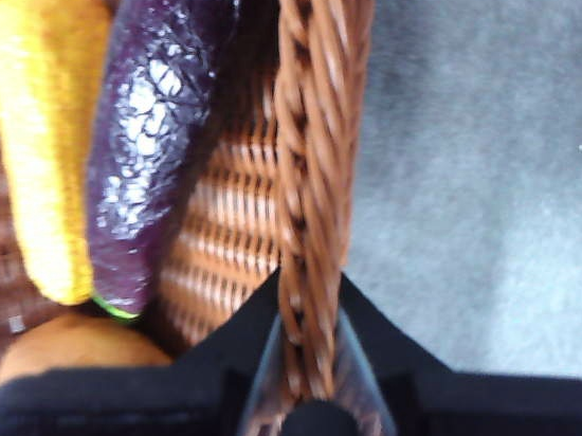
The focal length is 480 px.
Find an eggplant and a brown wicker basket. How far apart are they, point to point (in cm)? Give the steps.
Eggplant: pixel (195, 12), depth: about 12.1 cm
Brown wicker basket: pixel (260, 213), depth: about 16.8 cm
Difference across the image: about 5.5 cm
Depth difference = 16.8 - 12.1 = 4.7 cm
Distance = sqrt(difference across the image^2 + depth difference^2) = sqrt(5.5^2 + 4.7^2) = 7.2 cm
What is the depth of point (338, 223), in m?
0.099
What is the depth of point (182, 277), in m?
0.195
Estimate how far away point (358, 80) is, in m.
0.095
